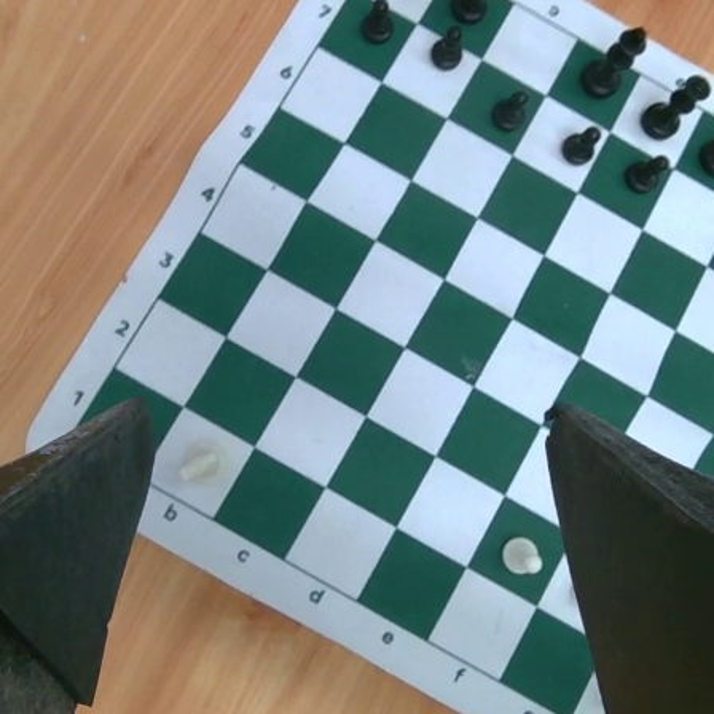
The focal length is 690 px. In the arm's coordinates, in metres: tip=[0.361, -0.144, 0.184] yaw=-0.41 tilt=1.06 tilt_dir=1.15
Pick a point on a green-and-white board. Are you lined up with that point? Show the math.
Green-and-white board: at (402, 282)
Where the gripper would land if lowered straight down: (342, 436)
Offset right in the image ≈ 0.027 m
Offset up in the image ≈ 0.073 m
Image right, in the arm's axes = (cos(yaw), sin(yaw)) = (cos(-0.41), sin(-0.41)) = (0.917, -0.399)
Image up, in the arm's axes = (-sin(yaw), cos(yaw)) = (0.399, 0.917)
Move = offset right × image right + offset up × image up = 0.027 × (0.917, -0.399) + 0.073 × (0.399, 0.917) = (0.054, 0.056) m
Target = tip + move = (0.361, -0.144) + (0.054, 0.056) = (0.415, -0.088) m
Distance to move = √(0.054² + 0.056²) = 0.078 m
Lined up (within 0.02 m)? 0.078 ≥ 0.02, so no
